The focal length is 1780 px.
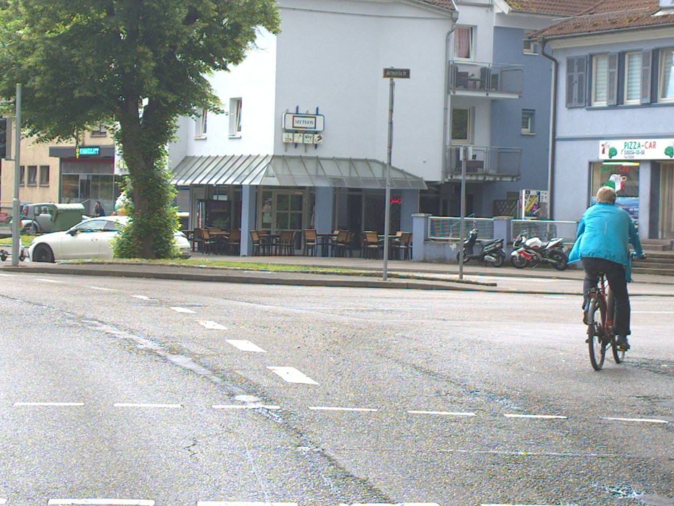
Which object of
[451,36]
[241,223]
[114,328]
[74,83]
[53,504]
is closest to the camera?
[53,504]

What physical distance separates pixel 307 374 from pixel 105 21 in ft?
92.6

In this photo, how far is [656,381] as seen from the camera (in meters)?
16.7

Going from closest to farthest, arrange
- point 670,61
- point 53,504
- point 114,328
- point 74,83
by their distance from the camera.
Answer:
point 53,504 < point 114,328 < point 74,83 < point 670,61

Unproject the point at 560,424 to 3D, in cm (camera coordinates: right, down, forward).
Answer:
(159, 121, 1273)

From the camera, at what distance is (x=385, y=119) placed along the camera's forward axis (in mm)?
60469

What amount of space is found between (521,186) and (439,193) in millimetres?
2904

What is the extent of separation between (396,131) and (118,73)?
21920mm

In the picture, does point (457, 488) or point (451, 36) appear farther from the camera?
point (451, 36)

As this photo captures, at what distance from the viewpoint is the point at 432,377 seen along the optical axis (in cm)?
1591

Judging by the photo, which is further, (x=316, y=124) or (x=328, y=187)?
(x=328, y=187)

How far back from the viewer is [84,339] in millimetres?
18802

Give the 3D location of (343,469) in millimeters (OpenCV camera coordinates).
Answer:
(38, 1219, 10105)

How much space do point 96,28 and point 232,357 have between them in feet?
81.8

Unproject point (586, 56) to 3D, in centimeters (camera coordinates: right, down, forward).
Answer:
(793, -619, 5672)

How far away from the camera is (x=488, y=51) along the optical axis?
2480 inches

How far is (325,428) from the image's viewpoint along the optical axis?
1182cm

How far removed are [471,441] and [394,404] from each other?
6.60 feet

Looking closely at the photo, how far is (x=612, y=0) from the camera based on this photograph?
6524 centimetres

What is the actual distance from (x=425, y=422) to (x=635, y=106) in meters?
43.3

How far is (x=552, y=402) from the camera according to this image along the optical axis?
46.7 feet

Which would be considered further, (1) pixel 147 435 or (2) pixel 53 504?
(1) pixel 147 435

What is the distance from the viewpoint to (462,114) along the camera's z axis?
60.8m
